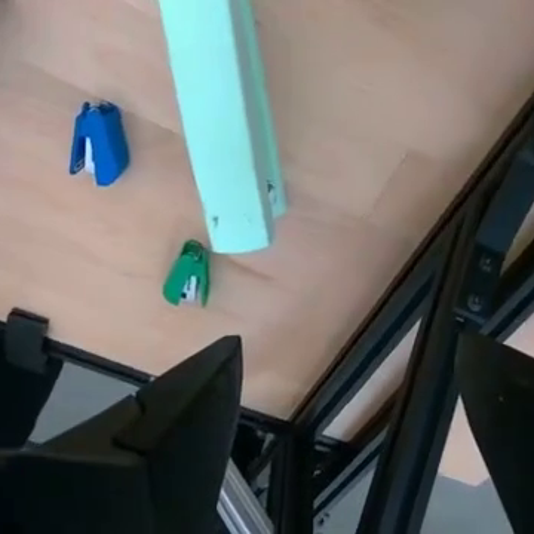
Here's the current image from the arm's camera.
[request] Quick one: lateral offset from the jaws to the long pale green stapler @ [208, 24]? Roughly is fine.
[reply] 5 cm to the left
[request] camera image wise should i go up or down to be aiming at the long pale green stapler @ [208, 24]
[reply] Up
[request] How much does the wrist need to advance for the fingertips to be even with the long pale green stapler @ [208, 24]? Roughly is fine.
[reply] 10 cm
